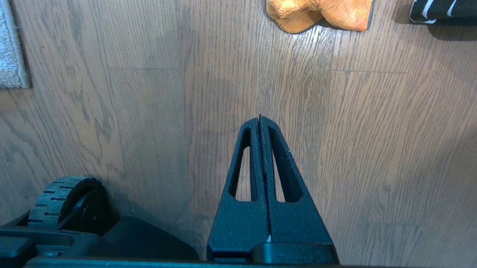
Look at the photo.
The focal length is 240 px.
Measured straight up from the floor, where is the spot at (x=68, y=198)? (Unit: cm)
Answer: 9.4 cm.
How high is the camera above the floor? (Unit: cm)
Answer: 42.0 cm.
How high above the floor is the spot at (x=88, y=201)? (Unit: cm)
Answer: 6.6 cm.
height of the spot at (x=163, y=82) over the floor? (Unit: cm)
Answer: 0.0 cm.
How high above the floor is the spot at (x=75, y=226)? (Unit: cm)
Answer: 11.3 cm.
